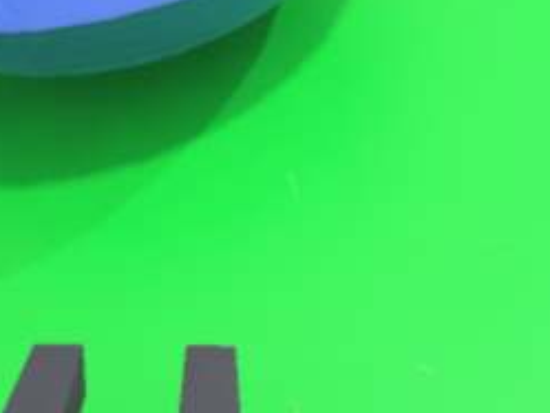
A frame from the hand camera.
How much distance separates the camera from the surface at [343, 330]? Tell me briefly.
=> Measured from the camera, the surface at [343, 330] is 7.3 inches away.
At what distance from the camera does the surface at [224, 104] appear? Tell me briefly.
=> From the viewpoint of this photo, the surface at [224, 104] is 8.9 inches away.
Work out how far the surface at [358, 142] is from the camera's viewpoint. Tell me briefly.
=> The surface at [358, 142] is at a depth of 8.4 inches.
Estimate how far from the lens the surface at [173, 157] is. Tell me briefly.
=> Measured from the camera, the surface at [173, 157] is 8.6 inches away.
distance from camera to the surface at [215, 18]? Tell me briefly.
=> The surface at [215, 18] lies at roughly 7.8 inches from the camera.
